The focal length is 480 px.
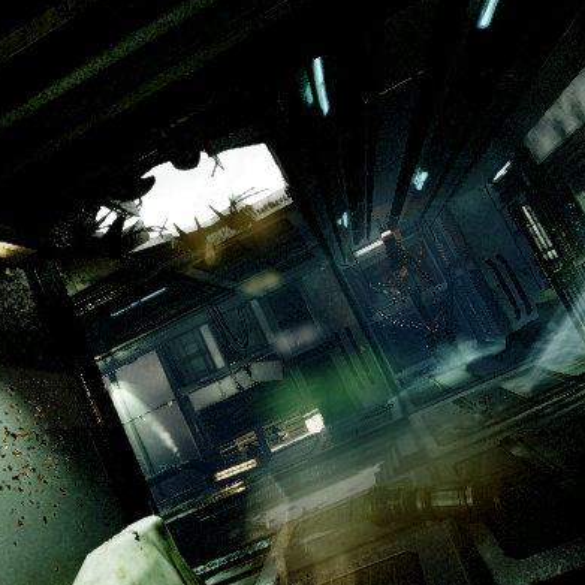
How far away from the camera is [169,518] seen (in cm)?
1147

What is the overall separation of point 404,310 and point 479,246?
4.32 meters

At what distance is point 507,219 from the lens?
1352 cm

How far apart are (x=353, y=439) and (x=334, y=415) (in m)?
3.34

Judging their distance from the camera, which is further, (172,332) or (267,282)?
(172,332)

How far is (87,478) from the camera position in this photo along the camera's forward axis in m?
3.43

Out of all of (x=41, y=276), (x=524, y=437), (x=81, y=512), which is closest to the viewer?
(x=81, y=512)

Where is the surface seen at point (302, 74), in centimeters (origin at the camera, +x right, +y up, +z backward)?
(11, 232, -517)

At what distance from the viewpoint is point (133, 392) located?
49.2 feet

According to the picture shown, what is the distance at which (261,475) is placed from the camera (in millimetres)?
11561

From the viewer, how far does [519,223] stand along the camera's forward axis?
9.40m

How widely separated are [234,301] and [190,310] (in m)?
1.94

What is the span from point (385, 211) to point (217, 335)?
22.1 feet

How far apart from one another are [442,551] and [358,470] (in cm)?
732

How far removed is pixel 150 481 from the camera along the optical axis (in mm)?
14151

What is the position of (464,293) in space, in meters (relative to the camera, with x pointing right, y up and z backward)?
(6.17, -0.07, -17.43)

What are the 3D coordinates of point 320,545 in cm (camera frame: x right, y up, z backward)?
(34, -303, -566)

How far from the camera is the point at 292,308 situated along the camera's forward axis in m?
14.3

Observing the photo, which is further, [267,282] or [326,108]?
[267,282]

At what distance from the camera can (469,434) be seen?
7.28m

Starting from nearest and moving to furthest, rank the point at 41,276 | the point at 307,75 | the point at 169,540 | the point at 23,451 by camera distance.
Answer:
the point at 169,540
the point at 23,451
the point at 41,276
the point at 307,75

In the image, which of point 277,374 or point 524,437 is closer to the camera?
point 524,437

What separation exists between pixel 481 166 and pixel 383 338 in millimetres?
7793
